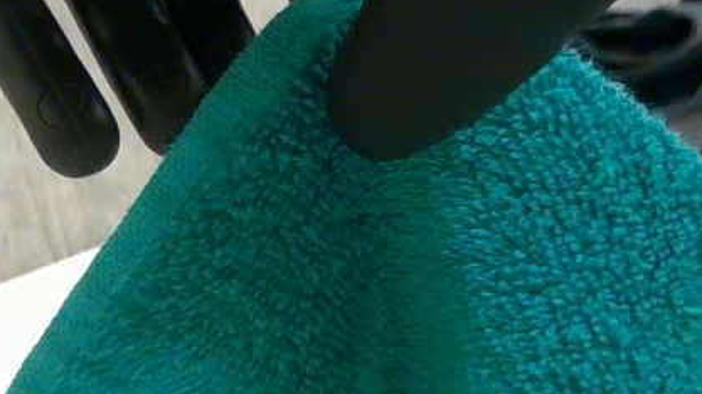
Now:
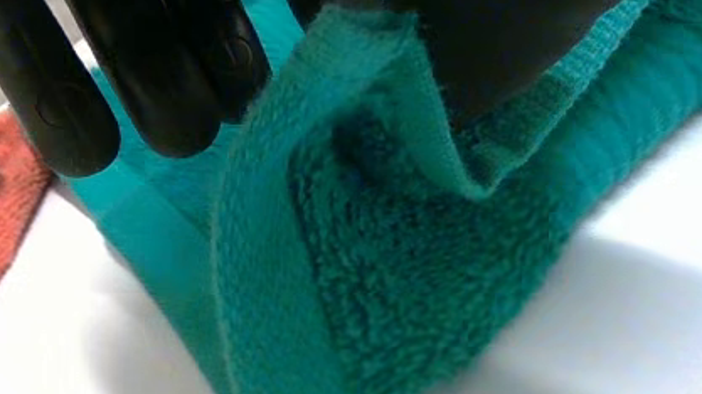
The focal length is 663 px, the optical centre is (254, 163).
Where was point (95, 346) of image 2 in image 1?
out of view
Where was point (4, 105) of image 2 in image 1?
out of view
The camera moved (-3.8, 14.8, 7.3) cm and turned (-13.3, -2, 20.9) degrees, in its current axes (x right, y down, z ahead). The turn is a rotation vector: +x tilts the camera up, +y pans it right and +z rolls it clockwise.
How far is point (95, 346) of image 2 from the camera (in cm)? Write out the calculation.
Match in image 1: out of view, so can't triangulate
Depth: about 17.4 cm
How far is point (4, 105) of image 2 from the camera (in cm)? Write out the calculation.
Match in image 1: out of view, so can't triangulate
Depth: about 53.1 cm
